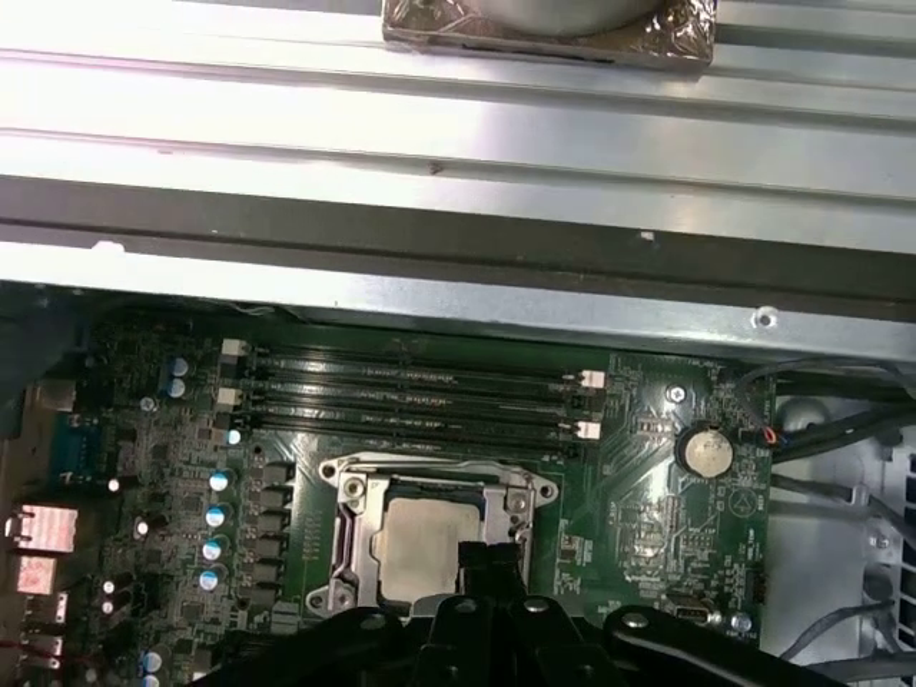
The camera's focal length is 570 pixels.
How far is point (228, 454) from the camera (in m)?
0.246
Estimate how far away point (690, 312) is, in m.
0.097
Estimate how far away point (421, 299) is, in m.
0.098
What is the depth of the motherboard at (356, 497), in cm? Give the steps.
Physical size ≈ 30.5 cm
Edge pixels: (29, 497), (767, 497)
Apparent size = 767 - 29 = 738 px
Depth = focal length * physical size / apparent size = 570 * 30.5 / 738 = 23.6 cm
